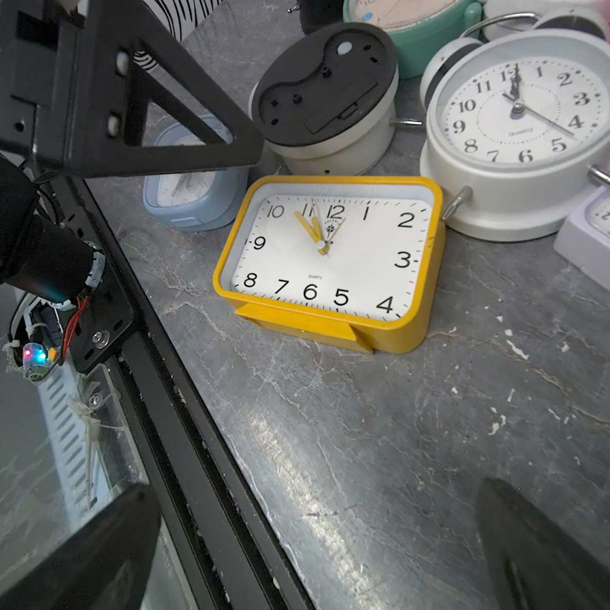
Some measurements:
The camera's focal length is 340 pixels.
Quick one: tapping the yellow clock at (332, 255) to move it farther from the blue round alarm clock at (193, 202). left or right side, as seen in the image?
Left
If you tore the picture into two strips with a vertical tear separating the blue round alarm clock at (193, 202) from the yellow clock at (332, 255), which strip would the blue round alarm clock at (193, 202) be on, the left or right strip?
Left
